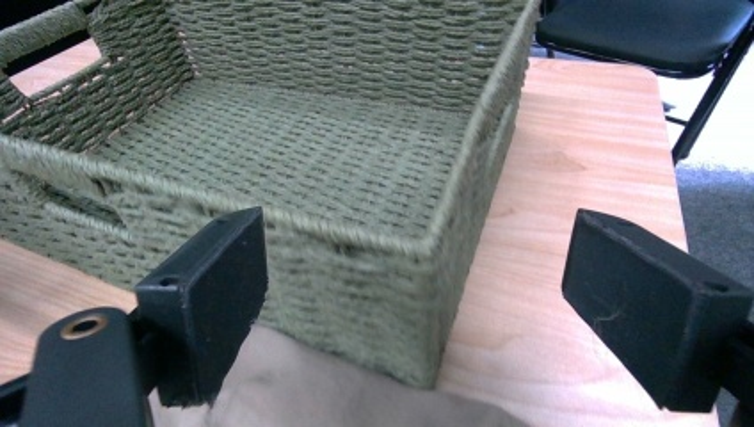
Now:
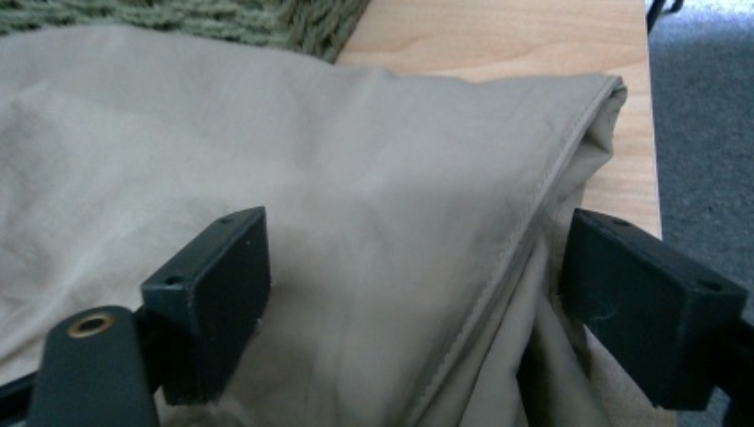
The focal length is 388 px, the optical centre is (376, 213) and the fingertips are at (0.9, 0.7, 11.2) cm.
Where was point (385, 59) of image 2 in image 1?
[486, 358]
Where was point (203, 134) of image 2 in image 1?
out of view
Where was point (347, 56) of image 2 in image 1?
[452, 345]
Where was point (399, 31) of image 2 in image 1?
[494, 322]
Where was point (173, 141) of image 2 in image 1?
out of view
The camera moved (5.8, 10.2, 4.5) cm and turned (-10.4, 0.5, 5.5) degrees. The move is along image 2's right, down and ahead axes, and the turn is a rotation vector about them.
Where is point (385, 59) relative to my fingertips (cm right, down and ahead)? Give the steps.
Match in image 1: (486, 358)
Lens distortion: small
With the camera's turn undone = (486, 358) rotated by (10.4, -0.5, -5.5) degrees = (487, 272)
Disparity in y = 272 - 59 = 213 px
Pixels from centre = 272 - 213 = 59 px
Depth = (focal length * move down - pixels from centre * move ahead) / disparity = (388 * 10.2 - 59 * 4.5) / 213 = (3957.6 - 265.5) / 213 = 3692.1 / 213 = 17.3 cm
Right of the camera = (x - centre x) * depth / focal length = (385 - 376) * 17.3 / 388 = 0.4 cm
Down from the camera = (y - centre y) * depth / focal length = (59 - 213) * 17.3 / 388 = -6.9 cm
Offset = (right, down, depth) - fingertips = (0.4, -6.9, 17.3) - (0.9, 0.7, 11.2) = (-0.5, -7.6, 6.1) cm
Between the fingers? no
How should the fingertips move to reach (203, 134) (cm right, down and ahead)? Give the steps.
Match in image 1: out of view, so can't triangulate
Depth ~ 12.3 cm
Right of the camera = (x - centre x) * depth / focal length = (203 - 376) * 12.3 / 388 = -5.5 cm
Down from the camera = (y - centre y) * depth / focal length = (134 - 213) * 12.3 / 388 = -2.5 cm
Offset = (right, down, depth) - fingertips = (-5.5, -2.5, 12.3) - (0.9, 0.7, 11.2) = (-6.4, -3.2, 1.1) cm
Between the fingers? no
